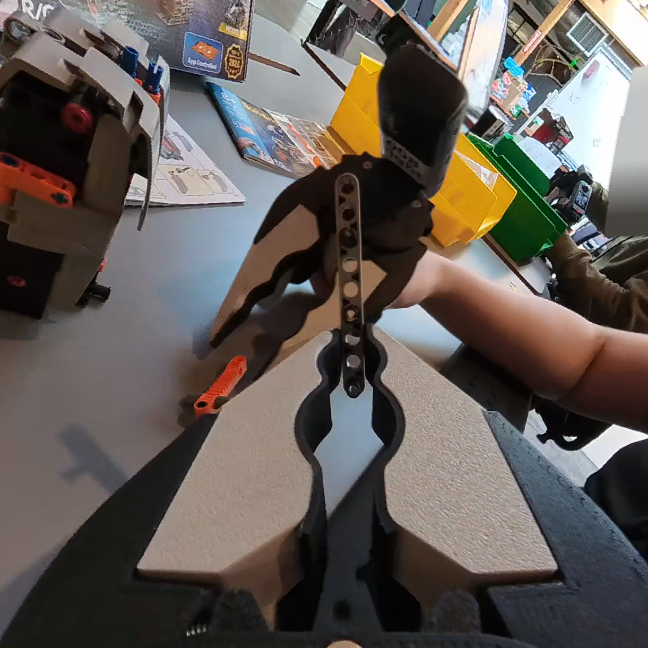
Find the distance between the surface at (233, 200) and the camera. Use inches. 15.3in.
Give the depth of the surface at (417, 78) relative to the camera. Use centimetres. 21.4cm.
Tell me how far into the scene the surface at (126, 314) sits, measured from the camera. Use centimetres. 24.7cm.
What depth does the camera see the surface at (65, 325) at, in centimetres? 22.2cm.
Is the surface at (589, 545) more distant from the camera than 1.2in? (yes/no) Yes.
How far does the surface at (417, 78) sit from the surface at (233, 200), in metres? 0.213m.
